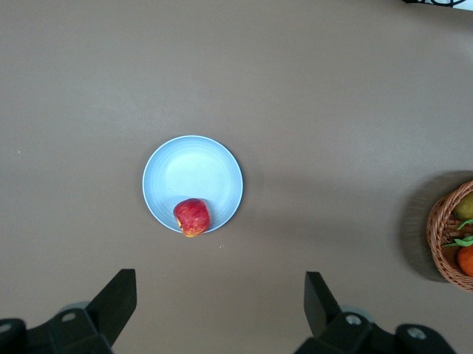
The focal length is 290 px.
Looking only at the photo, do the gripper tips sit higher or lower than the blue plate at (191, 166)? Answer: lower
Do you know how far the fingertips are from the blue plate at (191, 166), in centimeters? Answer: 43.9
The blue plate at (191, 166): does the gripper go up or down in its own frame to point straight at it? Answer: up
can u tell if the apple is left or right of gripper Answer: left
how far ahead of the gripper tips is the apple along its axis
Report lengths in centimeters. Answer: 36.6
